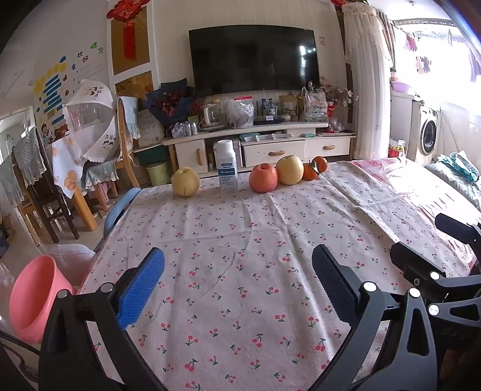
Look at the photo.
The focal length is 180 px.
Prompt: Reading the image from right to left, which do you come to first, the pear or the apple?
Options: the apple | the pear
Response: the apple

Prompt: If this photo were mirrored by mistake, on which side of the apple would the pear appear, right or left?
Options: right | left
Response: right

